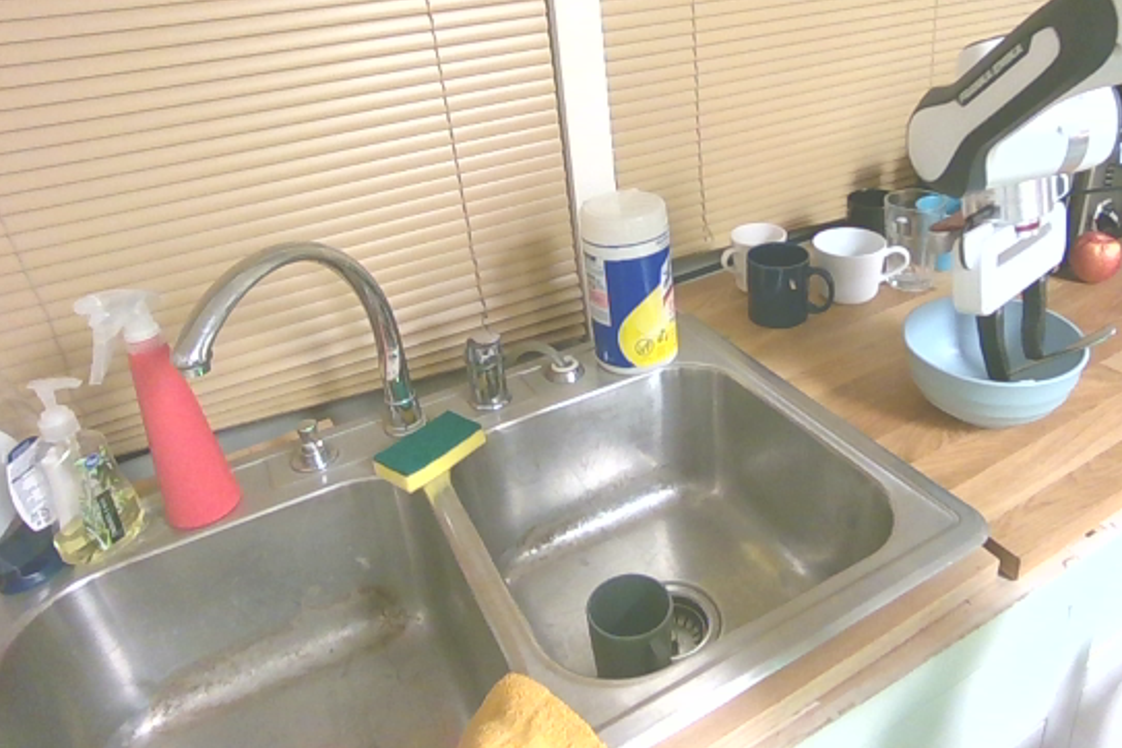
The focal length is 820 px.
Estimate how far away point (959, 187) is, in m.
0.704
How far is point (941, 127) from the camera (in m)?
0.691
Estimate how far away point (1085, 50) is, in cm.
54.2
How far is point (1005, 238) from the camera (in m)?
0.802
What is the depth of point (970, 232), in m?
0.785
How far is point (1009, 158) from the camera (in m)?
0.689
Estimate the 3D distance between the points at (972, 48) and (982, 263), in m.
0.206
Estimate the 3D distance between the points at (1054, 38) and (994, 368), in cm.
39.4
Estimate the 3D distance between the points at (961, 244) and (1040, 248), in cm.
13.9
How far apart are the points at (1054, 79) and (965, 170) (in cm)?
12.9
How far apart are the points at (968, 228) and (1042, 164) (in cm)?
10.2
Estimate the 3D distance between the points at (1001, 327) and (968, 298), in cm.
6.3
